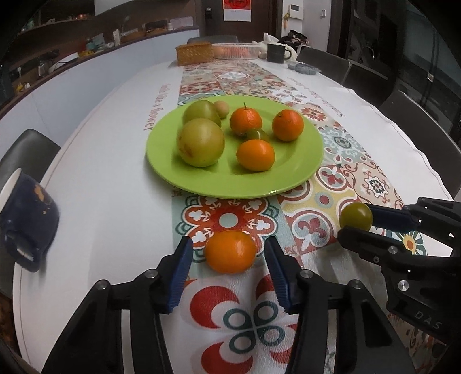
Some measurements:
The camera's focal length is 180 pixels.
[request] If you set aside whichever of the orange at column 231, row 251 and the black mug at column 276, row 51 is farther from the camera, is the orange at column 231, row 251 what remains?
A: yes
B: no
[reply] A: yes
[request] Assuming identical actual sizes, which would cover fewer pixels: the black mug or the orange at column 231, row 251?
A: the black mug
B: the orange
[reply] A: the black mug
